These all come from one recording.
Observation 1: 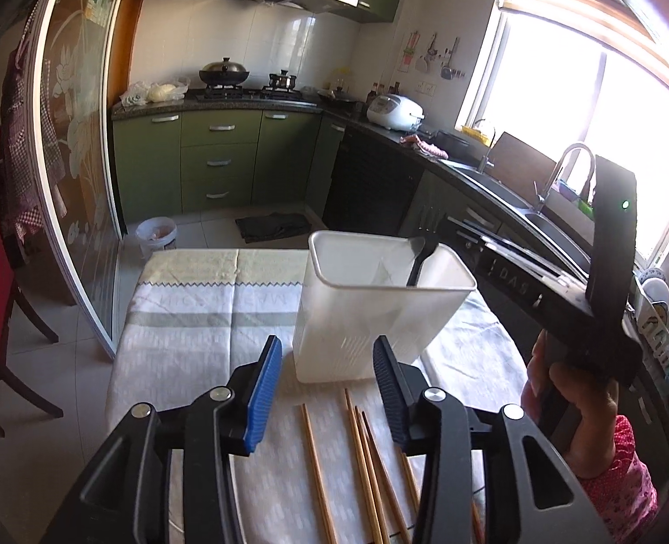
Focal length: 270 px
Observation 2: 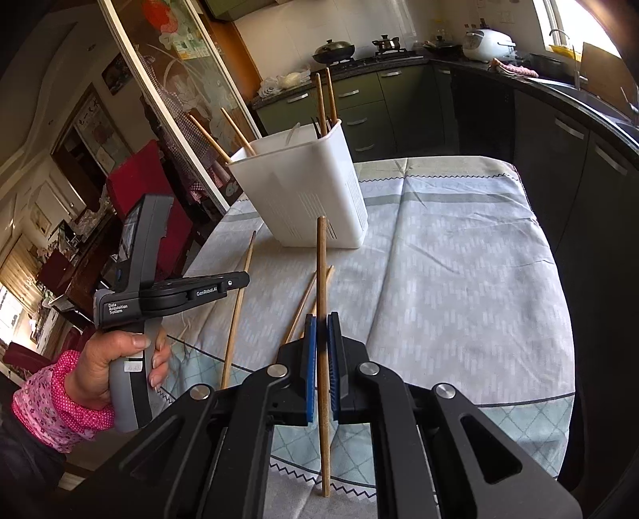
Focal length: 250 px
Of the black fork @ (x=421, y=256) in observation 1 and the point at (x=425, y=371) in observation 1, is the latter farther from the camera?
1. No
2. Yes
2
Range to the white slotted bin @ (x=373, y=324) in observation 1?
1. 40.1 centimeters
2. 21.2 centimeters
2
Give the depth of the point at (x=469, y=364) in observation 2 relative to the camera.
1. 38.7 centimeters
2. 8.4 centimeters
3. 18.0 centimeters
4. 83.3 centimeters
3
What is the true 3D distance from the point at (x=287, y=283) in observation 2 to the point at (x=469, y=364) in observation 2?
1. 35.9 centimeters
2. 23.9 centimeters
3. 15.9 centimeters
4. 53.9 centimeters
2
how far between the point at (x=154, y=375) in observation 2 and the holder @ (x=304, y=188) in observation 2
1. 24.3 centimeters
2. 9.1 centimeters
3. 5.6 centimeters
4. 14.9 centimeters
1
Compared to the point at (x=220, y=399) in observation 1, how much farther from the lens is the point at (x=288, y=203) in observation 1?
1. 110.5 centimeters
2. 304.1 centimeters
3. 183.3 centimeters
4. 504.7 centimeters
3
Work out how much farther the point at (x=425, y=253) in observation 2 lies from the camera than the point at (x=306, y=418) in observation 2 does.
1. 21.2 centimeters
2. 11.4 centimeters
1
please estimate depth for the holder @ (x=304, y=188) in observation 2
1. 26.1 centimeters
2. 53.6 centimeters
1
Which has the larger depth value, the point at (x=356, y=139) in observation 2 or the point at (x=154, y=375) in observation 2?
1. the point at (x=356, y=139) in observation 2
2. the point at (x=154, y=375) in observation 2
1
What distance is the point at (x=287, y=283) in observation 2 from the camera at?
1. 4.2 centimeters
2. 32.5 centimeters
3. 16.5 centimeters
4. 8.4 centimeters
2
